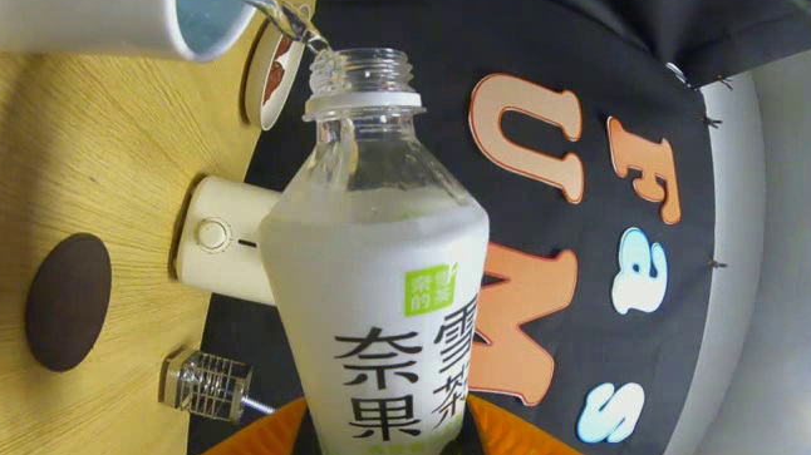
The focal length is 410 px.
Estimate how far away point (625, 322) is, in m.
0.77
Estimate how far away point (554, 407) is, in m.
0.70
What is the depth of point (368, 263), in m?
0.08
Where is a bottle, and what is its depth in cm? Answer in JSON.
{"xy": [373, 232], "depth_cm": 7.9}
